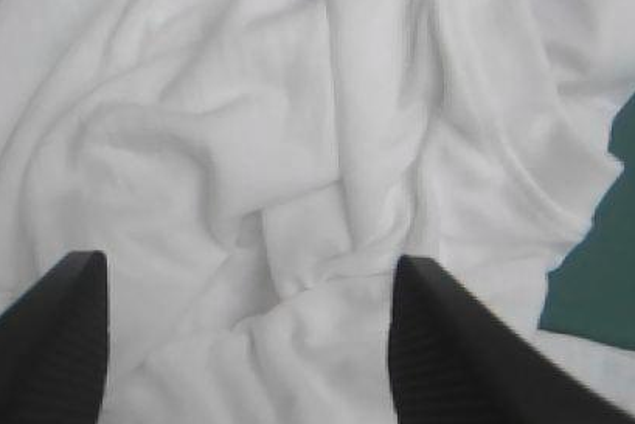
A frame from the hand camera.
For the tool to point directly at the cloth near (253, 34), does it move up or down in the camera picture? Answer in JSON. Answer: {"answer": "up"}
how much further does the gripper need to advance to be level with the cloth near (253, 34)
(Unit: cm) Answer in JSON. Answer: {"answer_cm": 12}
